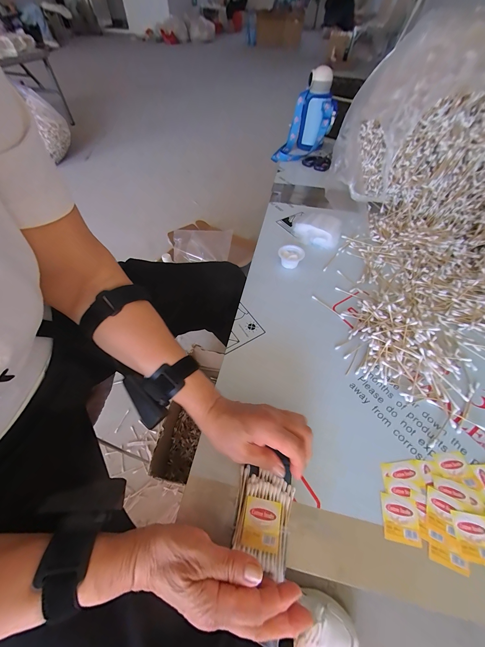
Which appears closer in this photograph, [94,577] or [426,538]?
[94,577]

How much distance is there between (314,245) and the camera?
0.56 metres

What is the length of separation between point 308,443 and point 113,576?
0.677 feet

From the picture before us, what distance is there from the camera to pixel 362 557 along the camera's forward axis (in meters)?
0.26

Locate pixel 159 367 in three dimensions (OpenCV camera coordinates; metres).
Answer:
(-0.095, 0.051, 0.278)

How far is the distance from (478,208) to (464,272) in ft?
0.56

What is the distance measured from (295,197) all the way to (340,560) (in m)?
0.79

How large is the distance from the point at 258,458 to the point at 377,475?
0.16 m

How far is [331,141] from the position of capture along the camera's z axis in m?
0.92

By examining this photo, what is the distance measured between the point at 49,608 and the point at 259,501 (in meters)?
0.19

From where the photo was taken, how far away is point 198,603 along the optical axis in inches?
7.34

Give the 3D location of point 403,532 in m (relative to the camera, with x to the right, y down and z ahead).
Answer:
(0.180, 0.234, 0.270)

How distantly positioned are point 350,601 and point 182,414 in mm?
577

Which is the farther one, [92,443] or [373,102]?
[373,102]

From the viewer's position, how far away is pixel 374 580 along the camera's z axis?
0.817 ft

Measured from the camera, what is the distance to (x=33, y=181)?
18.0 centimetres

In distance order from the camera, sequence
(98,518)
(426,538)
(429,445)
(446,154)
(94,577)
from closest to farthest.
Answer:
(94,577) → (98,518) → (426,538) → (429,445) → (446,154)

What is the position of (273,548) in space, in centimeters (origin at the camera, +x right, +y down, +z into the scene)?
(3.2, 23.5, 25.3)

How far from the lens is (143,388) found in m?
0.29

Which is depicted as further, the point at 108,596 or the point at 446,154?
the point at 446,154

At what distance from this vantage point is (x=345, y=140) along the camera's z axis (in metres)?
0.61

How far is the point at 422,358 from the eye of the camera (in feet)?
1.21

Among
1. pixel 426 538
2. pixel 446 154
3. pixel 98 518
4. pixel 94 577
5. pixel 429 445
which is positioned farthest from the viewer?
pixel 446 154
